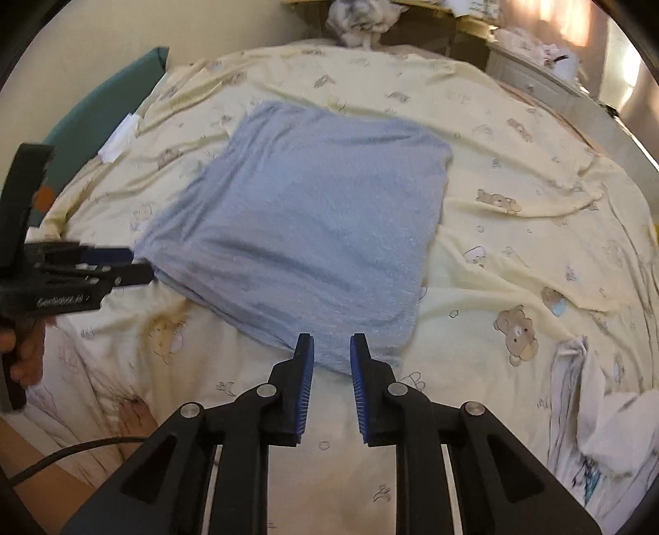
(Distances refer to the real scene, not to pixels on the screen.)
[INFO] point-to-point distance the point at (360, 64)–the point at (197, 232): 58.2 cm
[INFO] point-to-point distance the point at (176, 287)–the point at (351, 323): 21.4 cm
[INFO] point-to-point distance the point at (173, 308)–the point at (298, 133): 32.0 cm
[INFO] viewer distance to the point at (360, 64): 49.0 cm
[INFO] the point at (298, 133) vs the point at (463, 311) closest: the point at (463, 311)
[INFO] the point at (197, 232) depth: 29.9 cm
